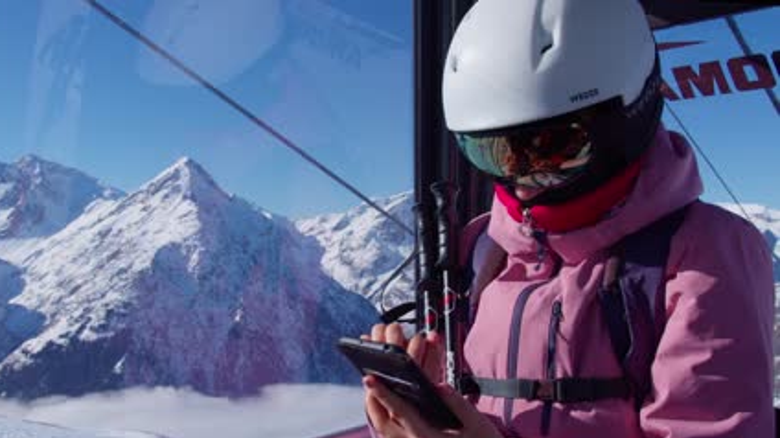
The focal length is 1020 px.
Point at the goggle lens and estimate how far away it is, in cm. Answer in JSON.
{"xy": [530, 153], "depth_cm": 117.0}
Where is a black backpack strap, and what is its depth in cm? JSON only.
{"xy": [550, 389], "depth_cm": 111.6}
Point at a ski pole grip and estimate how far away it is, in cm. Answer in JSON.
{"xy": [446, 223], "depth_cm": 131.0}
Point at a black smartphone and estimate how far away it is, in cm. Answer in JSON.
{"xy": [400, 378], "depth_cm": 102.1}
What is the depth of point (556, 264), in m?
1.190
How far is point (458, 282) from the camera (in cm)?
130.2
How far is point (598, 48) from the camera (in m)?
1.174
